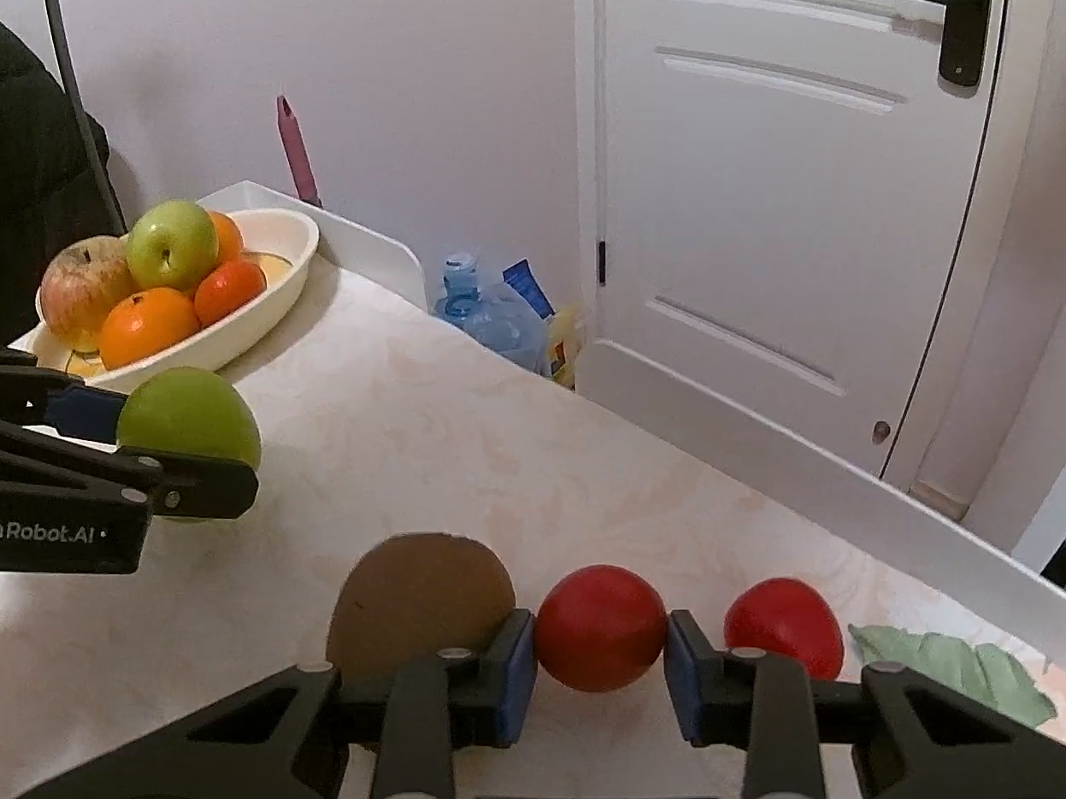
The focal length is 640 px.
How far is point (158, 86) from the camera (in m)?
0.604
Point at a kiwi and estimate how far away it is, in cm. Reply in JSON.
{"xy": [423, 590], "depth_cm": 15.3}
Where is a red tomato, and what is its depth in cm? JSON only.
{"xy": [603, 621], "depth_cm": 13.0}
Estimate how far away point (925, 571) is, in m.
0.174
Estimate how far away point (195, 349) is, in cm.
25.3
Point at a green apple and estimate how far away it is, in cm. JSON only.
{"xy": [171, 243], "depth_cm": 26.2}
